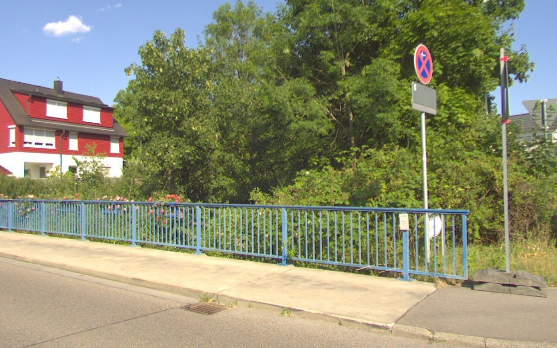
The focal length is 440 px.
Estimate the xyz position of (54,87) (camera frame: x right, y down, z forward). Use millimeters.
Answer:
(-20949, -7872, 39527)

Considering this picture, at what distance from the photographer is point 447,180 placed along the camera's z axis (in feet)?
30.2

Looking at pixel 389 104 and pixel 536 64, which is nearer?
pixel 389 104

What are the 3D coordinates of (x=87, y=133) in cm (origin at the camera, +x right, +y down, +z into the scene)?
(-1705, -347, 3790)

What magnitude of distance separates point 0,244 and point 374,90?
10.5m

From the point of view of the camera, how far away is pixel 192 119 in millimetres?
18041

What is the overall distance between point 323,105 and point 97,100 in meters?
37.0

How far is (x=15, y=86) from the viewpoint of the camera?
118ft

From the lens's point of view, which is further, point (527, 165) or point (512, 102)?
point (527, 165)

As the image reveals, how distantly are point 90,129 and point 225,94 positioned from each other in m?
22.2

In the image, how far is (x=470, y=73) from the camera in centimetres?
1357

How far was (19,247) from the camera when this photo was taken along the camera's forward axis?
10.1 m

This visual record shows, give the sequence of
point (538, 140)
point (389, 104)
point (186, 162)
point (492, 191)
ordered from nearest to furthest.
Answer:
1. point (492, 191)
2. point (538, 140)
3. point (389, 104)
4. point (186, 162)

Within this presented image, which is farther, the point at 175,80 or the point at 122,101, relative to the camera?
the point at 122,101

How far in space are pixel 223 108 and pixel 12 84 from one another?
84.9ft

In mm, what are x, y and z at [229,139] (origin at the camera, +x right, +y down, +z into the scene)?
(-2381, -1637, 20990)

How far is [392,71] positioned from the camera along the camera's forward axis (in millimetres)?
12132

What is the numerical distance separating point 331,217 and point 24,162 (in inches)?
1283

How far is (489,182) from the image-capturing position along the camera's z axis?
901cm

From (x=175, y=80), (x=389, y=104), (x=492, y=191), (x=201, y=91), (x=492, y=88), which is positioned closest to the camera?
(x=492, y=191)

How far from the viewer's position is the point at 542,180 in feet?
28.3

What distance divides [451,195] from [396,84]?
125 inches

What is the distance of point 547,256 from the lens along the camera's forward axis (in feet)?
25.6
